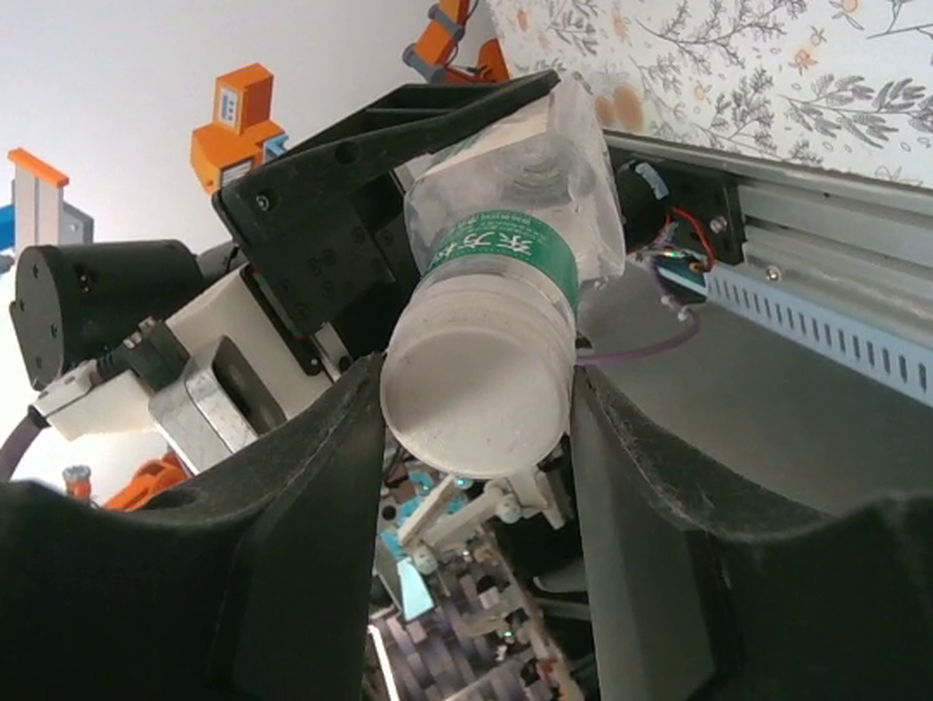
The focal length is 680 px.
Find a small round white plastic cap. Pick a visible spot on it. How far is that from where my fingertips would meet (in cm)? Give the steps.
Where the fingertips would meet: at (480, 372), depth ≈ 14.9 cm
Small round white plastic cap: at (479, 357), depth ≈ 13.0 cm
Ahead = object depth − fingertip depth = 13.0 − 14.9 = -1.9 cm
Right of the fingertips ≈ 0.0 cm
Down from the fingertips ≈ -0.5 cm
Straight-line distance = √(ahead² + right² + down²) = √((-1.9)² + 0.0² + (-0.5)²) = 2.0 cm
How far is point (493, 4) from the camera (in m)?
0.697
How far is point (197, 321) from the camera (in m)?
0.267
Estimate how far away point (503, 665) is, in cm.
345.8
